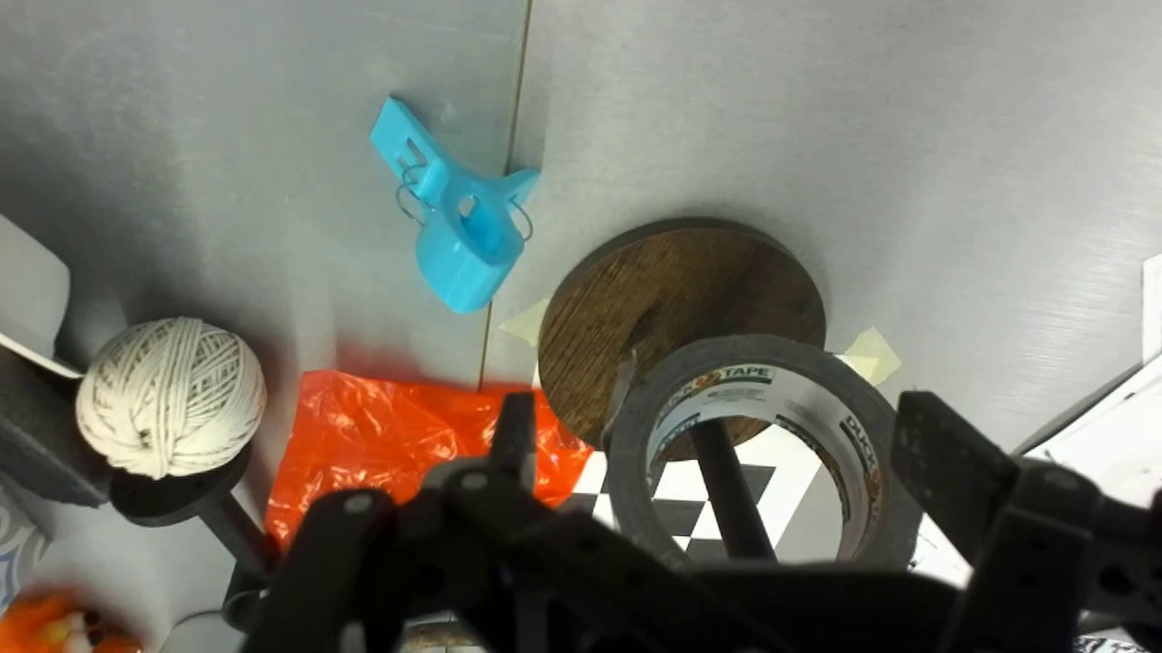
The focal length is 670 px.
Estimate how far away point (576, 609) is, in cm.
8.5
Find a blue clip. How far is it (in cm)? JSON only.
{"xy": [469, 243], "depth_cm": 22.8}
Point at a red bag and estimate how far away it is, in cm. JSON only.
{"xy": [377, 429], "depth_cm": 37.8}
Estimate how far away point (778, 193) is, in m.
0.350
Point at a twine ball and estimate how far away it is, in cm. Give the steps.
Pixel: (171, 400)
Endpoints: (157, 321), (183, 475)
Size in the image = √((183 − 157)² + (475 − 321)²) = 156 px
Physical size ≈ 7.7 cm
Depth = focal length × physical size ÷ size in the image = 670 × 7.7 ÷ 156 = 33.1 cm
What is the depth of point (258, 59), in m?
0.284
